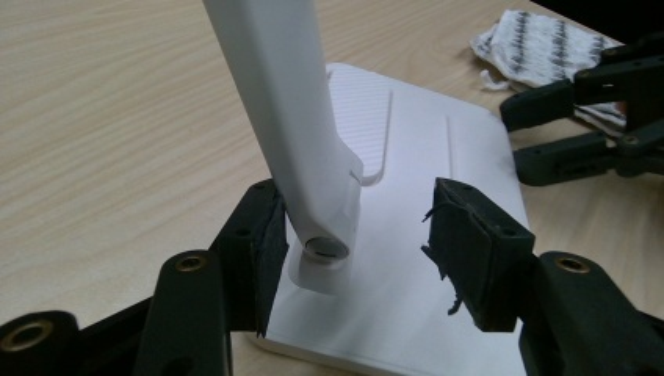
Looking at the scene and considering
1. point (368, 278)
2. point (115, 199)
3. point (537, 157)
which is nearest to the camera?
point (368, 278)

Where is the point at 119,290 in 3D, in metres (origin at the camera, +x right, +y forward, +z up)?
(-0.078, 0.125, -0.038)

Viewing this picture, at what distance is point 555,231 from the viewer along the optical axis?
182 millimetres

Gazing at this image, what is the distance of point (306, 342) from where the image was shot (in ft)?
0.373

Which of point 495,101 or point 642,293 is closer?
point 642,293

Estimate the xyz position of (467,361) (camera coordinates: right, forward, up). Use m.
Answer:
(0.043, 0.106, -0.055)

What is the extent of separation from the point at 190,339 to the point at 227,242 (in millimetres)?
23

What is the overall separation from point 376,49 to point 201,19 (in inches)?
5.37

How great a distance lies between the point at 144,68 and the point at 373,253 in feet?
0.588

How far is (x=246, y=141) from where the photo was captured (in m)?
0.183

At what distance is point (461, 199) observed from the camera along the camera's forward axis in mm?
86

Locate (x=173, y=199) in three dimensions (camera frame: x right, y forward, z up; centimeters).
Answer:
(-7.1, 15.3, -0.6)

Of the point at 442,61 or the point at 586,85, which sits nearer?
the point at 586,85

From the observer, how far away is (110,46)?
21.4 centimetres

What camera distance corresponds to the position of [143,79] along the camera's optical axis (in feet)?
0.657

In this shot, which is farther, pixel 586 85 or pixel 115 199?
pixel 586 85

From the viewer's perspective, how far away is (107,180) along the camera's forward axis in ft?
0.502

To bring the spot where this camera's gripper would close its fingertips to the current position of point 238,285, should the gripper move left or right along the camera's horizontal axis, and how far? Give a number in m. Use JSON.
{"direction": "left", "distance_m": 0.030}

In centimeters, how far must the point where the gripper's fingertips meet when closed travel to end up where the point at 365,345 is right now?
5.0

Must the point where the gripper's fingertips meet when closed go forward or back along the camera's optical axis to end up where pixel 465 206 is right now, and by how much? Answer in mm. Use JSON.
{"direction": "back", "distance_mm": 28}

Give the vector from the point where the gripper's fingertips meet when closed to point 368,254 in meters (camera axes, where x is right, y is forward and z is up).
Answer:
(0.004, 0.021, -0.020)

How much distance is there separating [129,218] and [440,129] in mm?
166

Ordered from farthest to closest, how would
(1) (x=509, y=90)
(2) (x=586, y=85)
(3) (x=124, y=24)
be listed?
(1) (x=509, y=90) → (3) (x=124, y=24) → (2) (x=586, y=85)

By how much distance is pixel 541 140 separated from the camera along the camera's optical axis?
9.17 inches

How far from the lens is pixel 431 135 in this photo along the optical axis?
0.192 metres

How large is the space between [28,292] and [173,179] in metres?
0.066

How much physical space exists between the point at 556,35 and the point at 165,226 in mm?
350
